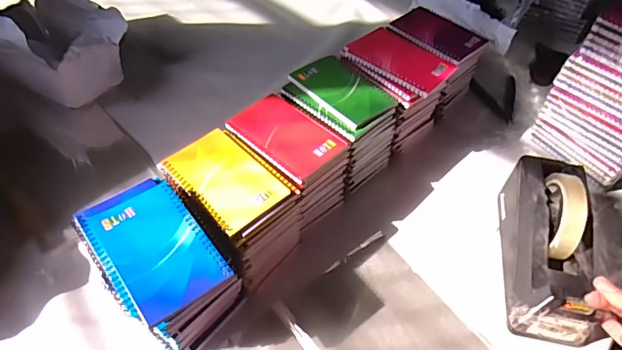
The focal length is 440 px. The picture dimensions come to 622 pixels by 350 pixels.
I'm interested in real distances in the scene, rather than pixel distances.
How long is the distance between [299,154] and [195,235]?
15.8 cm

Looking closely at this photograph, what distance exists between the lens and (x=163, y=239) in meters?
0.415

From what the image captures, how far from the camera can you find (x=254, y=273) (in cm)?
50.8

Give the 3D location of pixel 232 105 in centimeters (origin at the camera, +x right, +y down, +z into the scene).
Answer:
(-13.0, -11.4, 72.9)

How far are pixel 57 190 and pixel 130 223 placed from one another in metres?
0.258

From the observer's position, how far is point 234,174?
1.613 ft

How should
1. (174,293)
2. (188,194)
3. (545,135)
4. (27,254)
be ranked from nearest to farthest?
1. (174,293)
2. (188,194)
3. (27,254)
4. (545,135)

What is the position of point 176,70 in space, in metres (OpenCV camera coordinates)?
(-0.231, -0.180, 0.764)

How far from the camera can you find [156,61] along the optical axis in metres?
0.774

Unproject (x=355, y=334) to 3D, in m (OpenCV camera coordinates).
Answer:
(0.050, 0.179, 0.495)

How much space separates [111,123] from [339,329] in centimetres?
46.5

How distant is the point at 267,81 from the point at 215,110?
0.107m

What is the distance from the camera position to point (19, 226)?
1.808ft

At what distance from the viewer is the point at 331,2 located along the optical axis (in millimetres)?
936

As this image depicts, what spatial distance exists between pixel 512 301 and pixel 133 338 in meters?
0.425

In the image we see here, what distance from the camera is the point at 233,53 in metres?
0.793

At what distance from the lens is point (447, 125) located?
0.701 metres

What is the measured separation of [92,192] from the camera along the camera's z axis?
606mm

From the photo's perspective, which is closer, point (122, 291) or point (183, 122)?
point (122, 291)

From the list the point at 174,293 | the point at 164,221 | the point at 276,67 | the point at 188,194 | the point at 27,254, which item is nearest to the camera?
the point at 174,293

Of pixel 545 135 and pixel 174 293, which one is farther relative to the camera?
pixel 545 135

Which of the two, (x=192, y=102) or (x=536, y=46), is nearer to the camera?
(x=192, y=102)

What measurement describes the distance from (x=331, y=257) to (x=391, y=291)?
83 mm
